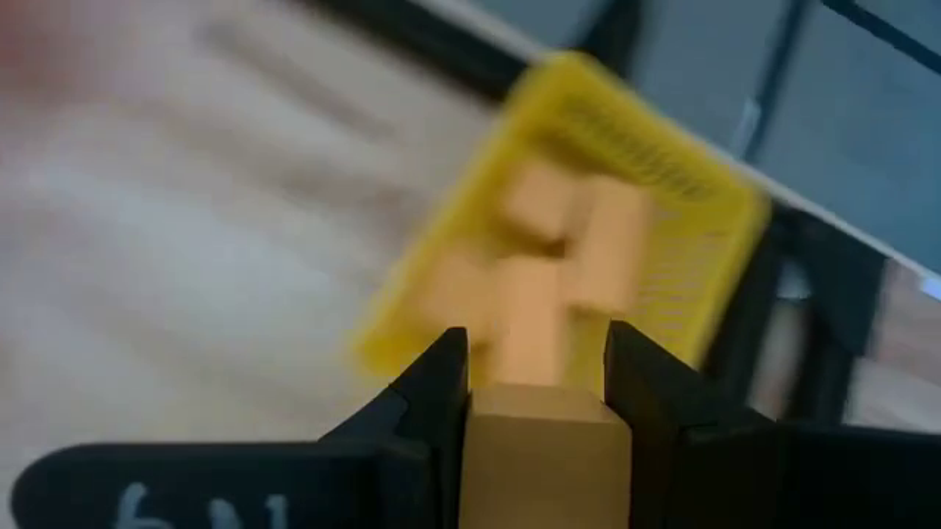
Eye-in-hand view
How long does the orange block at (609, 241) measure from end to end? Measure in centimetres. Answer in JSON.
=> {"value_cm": 5.8}
